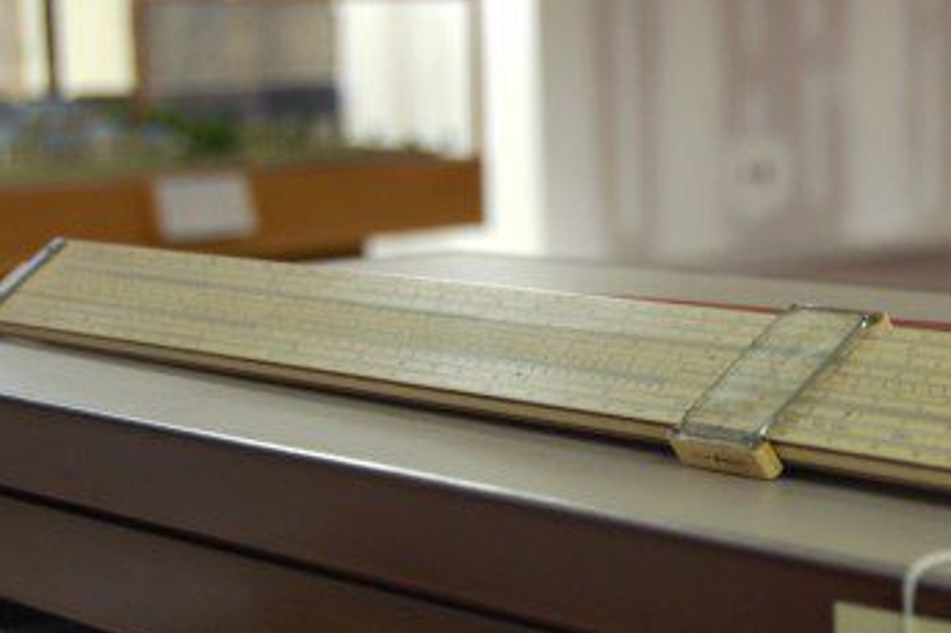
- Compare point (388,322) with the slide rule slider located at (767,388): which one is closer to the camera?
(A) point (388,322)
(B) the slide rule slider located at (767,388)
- (B) the slide rule slider located at (767,388)
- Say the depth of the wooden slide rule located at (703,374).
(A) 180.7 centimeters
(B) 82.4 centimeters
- (B) 82.4 centimeters
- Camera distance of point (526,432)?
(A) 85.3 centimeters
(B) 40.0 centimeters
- (A) 85.3 centimeters
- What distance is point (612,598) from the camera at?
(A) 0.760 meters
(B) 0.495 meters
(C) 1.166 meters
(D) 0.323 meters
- (A) 0.760 meters
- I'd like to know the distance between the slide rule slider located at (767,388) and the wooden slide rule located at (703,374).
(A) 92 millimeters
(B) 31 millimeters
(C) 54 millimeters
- (B) 31 millimeters
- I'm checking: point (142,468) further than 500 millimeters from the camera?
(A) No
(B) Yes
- (B) Yes
